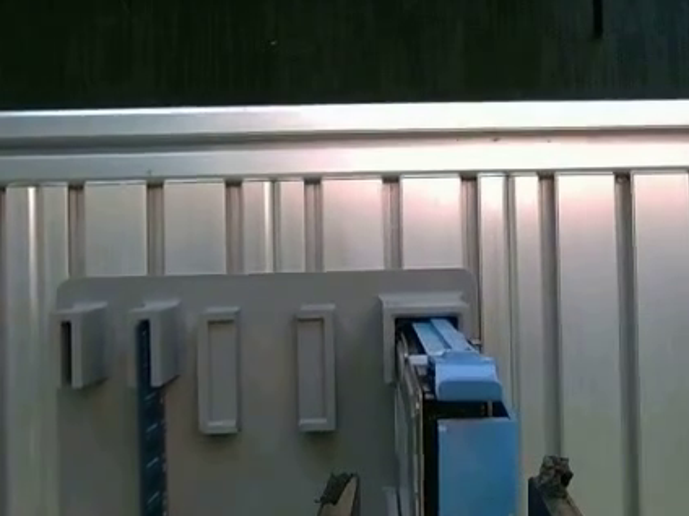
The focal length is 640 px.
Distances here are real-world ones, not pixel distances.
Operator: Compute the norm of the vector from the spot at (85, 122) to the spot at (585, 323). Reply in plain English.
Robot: The estimated distance from the spot at (585, 323) to the spot at (85, 122) is 27.1 cm.
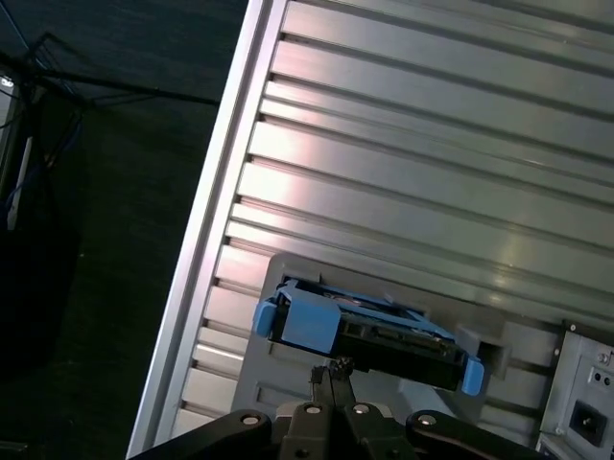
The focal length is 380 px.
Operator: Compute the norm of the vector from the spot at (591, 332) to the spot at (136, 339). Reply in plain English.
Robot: The estimated distance from the spot at (136, 339) to the spot at (591, 332) is 119.1 cm.
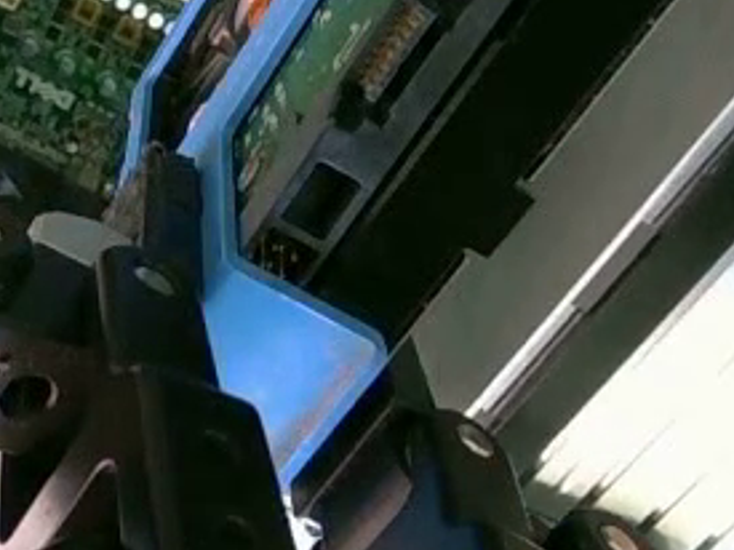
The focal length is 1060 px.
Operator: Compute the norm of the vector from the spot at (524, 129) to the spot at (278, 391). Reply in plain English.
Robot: The estimated distance from the spot at (278, 391) to the spot at (524, 129) is 4.3 cm.
